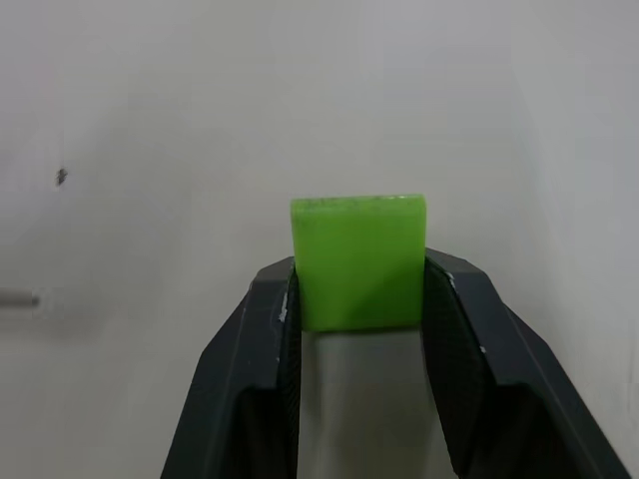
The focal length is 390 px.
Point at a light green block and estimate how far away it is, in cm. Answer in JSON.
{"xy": [359, 261], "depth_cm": 8.6}
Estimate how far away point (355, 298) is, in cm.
8.7
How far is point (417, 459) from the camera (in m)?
0.08
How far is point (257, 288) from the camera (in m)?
0.07
